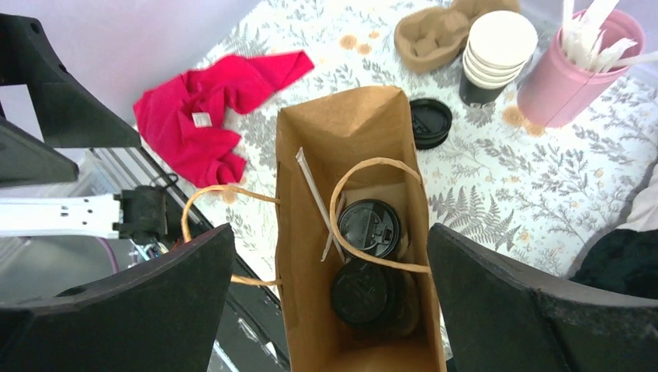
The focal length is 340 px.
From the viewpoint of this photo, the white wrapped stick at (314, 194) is 40.5 centimeters away.
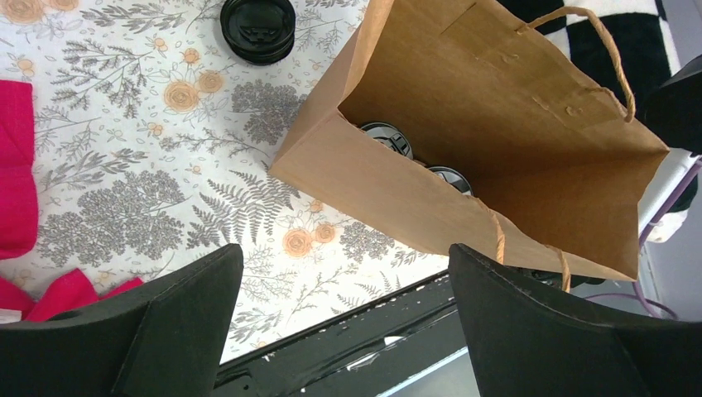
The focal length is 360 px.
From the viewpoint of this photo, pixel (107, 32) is 42.0 centimeters away.
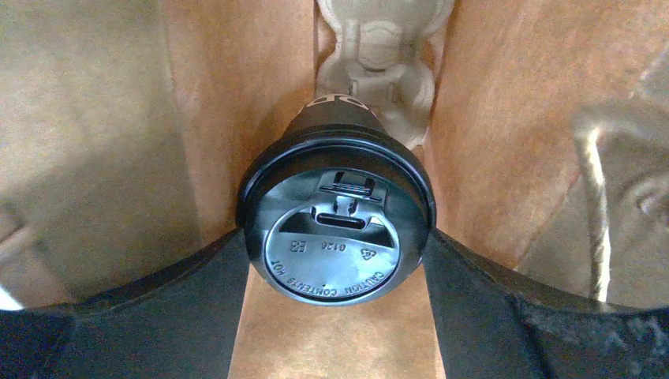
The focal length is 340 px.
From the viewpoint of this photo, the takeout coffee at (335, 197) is 13.2 centimeters away.
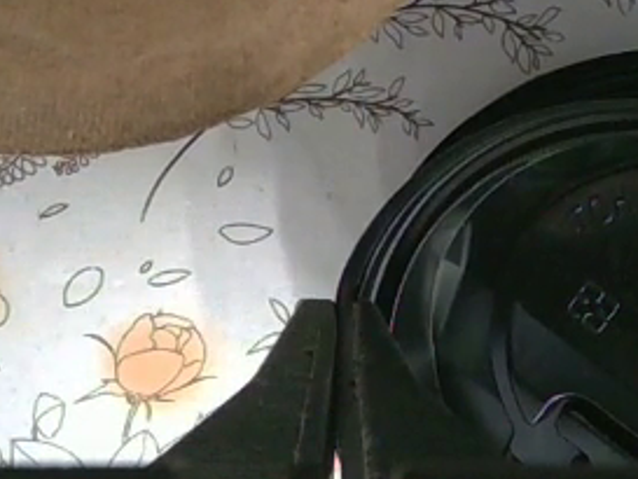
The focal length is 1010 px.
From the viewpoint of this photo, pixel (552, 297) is 14.2 centimeters away.
